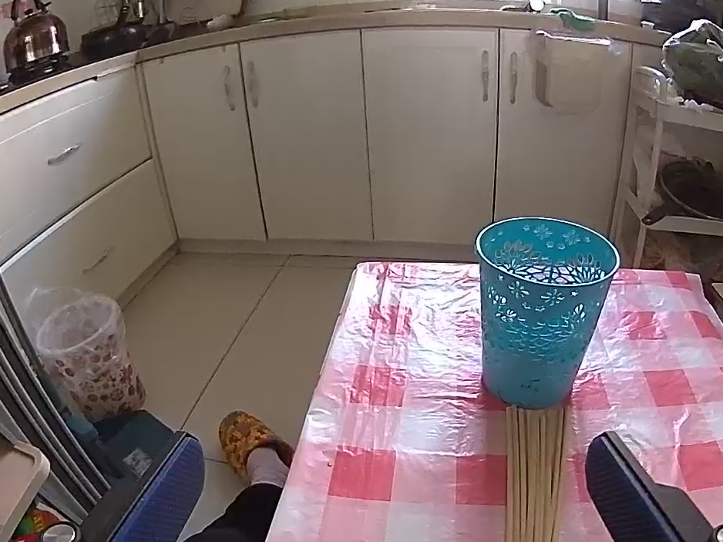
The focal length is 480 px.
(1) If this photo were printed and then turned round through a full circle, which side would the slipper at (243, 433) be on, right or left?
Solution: left
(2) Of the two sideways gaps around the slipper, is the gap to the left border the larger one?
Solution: no
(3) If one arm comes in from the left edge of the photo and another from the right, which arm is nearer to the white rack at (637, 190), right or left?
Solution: right
